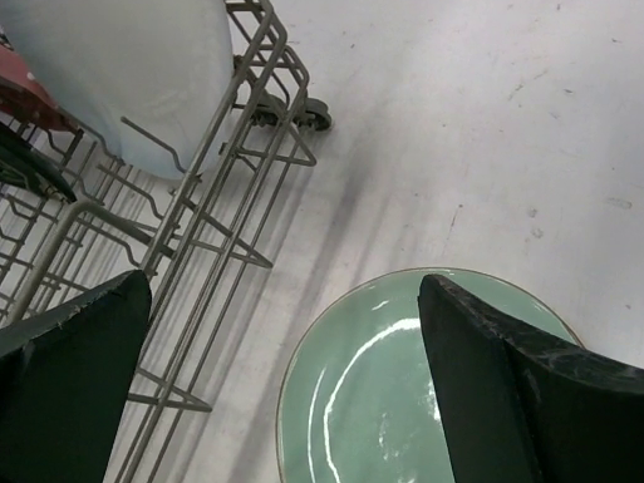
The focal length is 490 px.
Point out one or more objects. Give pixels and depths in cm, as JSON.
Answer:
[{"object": "mint plate", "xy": [384, 413], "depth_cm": 32.9}]

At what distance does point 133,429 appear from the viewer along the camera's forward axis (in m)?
0.39

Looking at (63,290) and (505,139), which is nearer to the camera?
(505,139)

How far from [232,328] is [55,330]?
30.8 centimetres

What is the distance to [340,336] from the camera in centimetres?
34.8

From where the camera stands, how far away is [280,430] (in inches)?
12.93

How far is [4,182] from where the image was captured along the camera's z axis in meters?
0.53

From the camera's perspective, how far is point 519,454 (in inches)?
3.26

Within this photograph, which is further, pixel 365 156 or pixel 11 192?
pixel 11 192

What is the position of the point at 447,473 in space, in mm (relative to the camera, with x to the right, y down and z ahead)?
(75, 140, 302)

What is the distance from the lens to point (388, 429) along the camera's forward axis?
0.33 m

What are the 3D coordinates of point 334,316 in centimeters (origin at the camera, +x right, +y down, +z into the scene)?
(0.8, 5.2, 34.7)

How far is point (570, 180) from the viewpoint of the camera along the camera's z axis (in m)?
0.34

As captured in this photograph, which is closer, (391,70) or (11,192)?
(391,70)

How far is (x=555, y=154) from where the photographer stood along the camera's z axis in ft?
1.16

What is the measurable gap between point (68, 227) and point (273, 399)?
0.688 ft

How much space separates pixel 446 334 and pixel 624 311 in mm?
233

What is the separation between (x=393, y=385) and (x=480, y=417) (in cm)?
24.2
